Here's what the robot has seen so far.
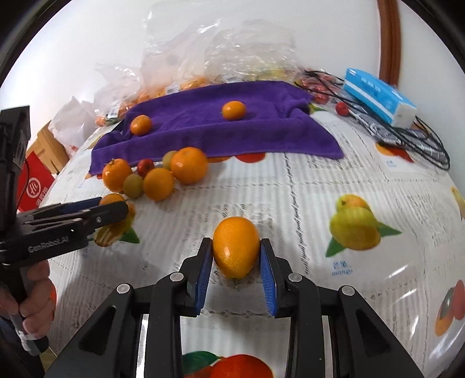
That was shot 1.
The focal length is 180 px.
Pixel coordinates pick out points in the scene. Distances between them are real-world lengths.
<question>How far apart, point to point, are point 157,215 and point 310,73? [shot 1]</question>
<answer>About 42.4 centimetres.</answer>
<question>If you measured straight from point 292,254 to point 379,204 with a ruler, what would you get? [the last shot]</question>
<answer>Estimated: 11.1 centimetres.</answer>
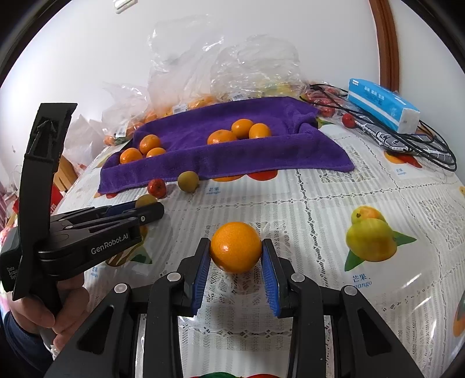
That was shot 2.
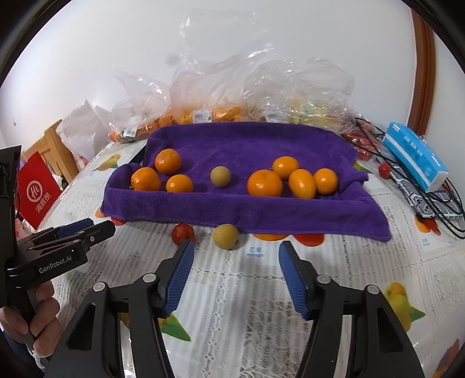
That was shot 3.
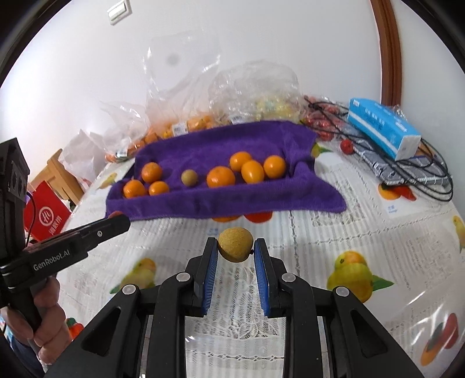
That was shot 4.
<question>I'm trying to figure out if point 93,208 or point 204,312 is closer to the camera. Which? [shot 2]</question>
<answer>The nearer one is point 204,312.</answer>
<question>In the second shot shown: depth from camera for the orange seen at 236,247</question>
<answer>That's 10.2 centimetres.</answer>
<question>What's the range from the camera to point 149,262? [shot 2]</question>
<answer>The camera is 14.3 centimetres from point 149,262.</answer>
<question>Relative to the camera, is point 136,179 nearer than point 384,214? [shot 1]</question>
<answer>No.</answer>
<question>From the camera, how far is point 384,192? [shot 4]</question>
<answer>19.4 centimetres or so.</answer>
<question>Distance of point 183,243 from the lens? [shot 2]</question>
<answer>I'd say 15.7 centimetres.</answer>
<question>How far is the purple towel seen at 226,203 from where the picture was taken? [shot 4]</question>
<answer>Depth: 22.5 centimetres.</answer>
